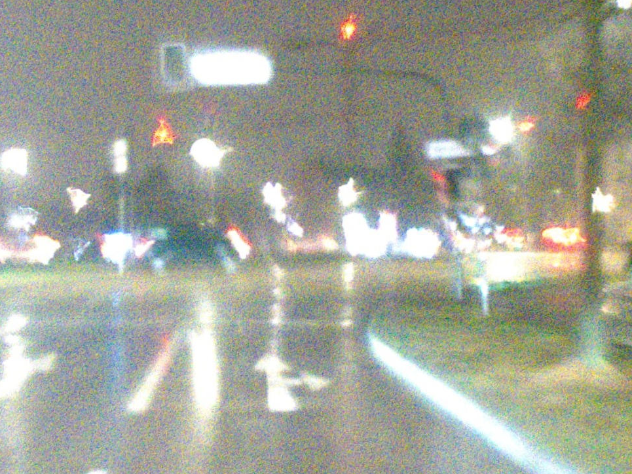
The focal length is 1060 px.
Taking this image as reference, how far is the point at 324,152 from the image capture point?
26.5 metres

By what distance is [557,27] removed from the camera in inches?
454

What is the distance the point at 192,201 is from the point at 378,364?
13143 mm

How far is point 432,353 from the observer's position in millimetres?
13416

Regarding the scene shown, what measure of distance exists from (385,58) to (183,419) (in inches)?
716

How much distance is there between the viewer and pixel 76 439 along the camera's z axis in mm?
8216

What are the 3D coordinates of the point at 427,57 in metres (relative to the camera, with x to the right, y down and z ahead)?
(2.71, -4.18, 26.10)

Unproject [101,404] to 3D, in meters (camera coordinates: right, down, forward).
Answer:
(-2.04, 1.52, 9.95)

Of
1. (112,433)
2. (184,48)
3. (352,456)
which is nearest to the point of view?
(352,456)

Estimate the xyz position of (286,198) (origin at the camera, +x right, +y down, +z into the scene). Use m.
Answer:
(-0.74, -0.93, 26.37)

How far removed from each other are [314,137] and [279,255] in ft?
9.63

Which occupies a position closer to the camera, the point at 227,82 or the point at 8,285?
the point at 227,82

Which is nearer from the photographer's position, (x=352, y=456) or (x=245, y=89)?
(x=352, y=456)

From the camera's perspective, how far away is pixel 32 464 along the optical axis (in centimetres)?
738

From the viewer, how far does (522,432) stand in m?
8.14

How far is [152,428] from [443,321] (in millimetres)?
9978

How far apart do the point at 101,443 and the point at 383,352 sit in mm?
7117

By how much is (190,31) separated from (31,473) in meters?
19.9

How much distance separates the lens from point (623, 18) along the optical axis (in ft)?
34.0

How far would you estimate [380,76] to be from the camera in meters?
26.3

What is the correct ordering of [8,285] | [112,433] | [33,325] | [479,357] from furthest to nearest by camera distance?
[8,285]
[33,325]
[479,357]
[112,433]

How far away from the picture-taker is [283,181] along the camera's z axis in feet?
86.0

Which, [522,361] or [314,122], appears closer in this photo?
[522,361]
